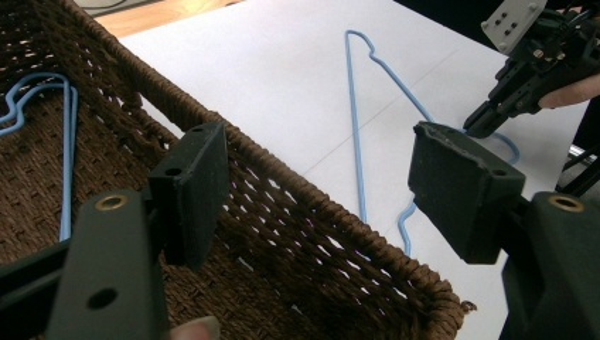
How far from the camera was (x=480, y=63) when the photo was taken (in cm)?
48.1

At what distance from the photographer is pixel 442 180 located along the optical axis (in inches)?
3.73

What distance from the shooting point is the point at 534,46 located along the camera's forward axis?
26.1 cm

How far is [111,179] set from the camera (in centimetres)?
25.3

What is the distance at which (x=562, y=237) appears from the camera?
2.40 inches

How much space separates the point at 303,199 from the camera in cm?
14.4

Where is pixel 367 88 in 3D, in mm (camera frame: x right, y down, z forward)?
(89, -104, 394)

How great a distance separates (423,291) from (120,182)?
241mm

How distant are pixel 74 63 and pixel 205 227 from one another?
26.1 centimetres

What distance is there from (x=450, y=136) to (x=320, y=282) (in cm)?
10.9

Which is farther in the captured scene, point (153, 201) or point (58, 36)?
point (58, 36)

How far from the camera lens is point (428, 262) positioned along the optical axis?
25.4 centimetres

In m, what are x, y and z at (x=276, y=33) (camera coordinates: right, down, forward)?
(-0.032, -0.198, 0.445)

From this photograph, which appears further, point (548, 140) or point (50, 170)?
point (548, 140)

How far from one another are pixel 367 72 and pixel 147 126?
0.298m

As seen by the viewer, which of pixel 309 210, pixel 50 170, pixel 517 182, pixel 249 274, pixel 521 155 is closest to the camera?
pixel 517 182

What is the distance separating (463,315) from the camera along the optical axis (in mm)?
111

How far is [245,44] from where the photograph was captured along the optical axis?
41.3 centimetres

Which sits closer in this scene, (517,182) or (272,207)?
(517,182)

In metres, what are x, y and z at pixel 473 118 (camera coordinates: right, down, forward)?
(0.209, -0.061, 0.363)

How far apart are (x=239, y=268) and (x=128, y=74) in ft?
0.504

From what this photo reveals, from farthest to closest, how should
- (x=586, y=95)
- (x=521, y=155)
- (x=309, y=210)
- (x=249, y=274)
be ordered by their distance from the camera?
(x=521, y=155), (x=586, y=95), (x=249, y=274), (x=309, y=210)

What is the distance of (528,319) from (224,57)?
39.4 centimetres
